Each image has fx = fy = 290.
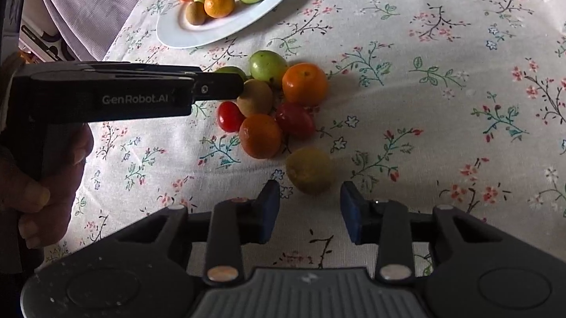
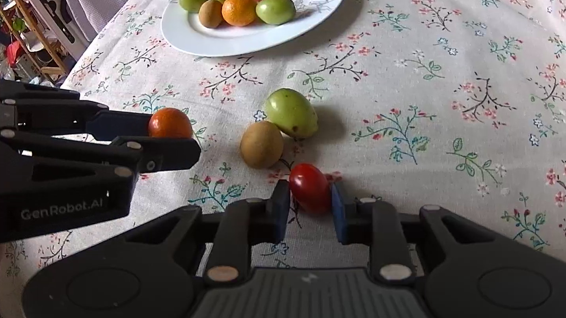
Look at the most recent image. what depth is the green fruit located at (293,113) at 7.3 inches.
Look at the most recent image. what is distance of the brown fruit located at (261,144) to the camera 6.9 inches.
